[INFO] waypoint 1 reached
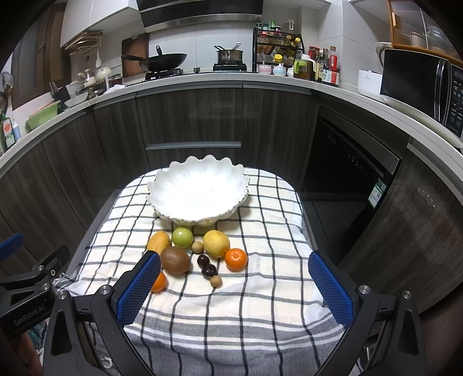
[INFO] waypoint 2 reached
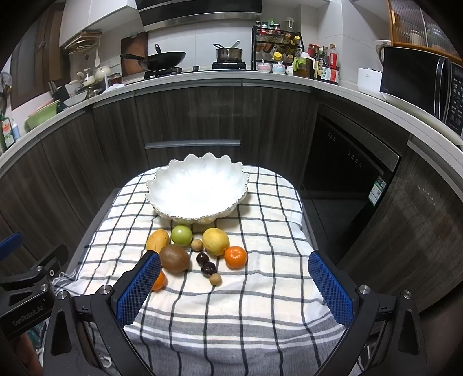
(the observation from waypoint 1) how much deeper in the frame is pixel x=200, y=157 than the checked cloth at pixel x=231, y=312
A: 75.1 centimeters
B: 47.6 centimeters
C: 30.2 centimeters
A

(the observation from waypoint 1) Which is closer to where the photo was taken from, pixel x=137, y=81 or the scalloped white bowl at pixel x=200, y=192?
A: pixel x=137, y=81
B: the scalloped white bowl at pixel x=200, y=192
B

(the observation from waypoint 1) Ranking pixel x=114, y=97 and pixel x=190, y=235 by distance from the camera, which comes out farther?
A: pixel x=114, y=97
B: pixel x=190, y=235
A

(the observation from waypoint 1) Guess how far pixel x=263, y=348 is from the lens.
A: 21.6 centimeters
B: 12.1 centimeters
A

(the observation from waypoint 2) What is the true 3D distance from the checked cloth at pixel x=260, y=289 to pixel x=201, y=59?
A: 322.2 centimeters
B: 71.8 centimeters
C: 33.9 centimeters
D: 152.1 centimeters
D

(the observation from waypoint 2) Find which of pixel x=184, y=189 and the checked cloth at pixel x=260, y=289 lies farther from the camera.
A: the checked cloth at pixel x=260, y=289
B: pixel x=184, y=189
B

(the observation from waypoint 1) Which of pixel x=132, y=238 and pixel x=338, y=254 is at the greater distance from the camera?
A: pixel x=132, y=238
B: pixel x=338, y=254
B

